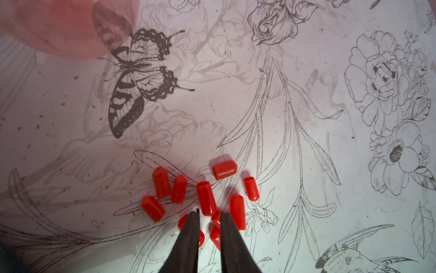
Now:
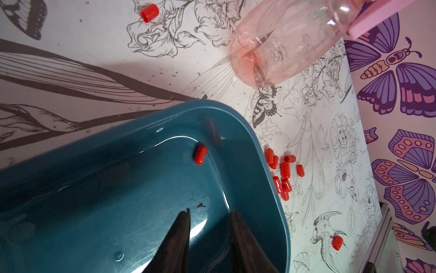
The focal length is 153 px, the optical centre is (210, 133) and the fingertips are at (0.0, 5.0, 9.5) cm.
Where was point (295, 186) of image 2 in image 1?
[253, 212]
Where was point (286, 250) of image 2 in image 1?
out of view
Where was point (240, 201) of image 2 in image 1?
out of view
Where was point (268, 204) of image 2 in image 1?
out of view
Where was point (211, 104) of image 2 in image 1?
out of view
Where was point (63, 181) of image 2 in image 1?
out of view
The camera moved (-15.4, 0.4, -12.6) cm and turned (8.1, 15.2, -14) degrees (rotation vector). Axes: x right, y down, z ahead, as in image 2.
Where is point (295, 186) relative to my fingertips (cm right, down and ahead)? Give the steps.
Match in image 1: (253, 212)
Lens distortion: small
Without the rotation = (253, 212) rotated by (-8.1, -15.2, 14) degrees = (189, 243)
Disparity in x = 189 − 295 = -106 px
Pixels from centre = 189 − 210 = -21 px
Depth = (focal length × move right − pixels from centre × move ahead) ÷ disparity = (153 × (-15.4) − (-21) × (-12.6)) ÷ (-106) = (-2356.2 − 264.6) ÷ (-106) = -2620.8 ÷ (-106) = 24.7 cm
Right of the camera ≈ 13.8 cm
Down from the camera ≈ 7.9 cm
Offset = (right, down, depth) − fingertips = (13.8, 7.9, 24.7) − (0.0, 5.0, 9.5) = (13.8, 2.9, 15.2) cm
Would the fingertips close on that exact spot? no
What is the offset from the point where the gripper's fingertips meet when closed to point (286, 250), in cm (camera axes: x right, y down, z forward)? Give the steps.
Match in image 1: out of view, so can't triangulate
Depth by eye ≈ 12.8 cm
Right of the camera ≈ 6.4 cm
Down from the camera ≈ 9.1 cm
Offset = (right, down, depth) − fingertips = (6.4, 9.1, 12.8) − (0.0, 5.0, 9.5) = (6.4, 4.1, 3.3) cm
Would the fingertips close on that exact spot? no
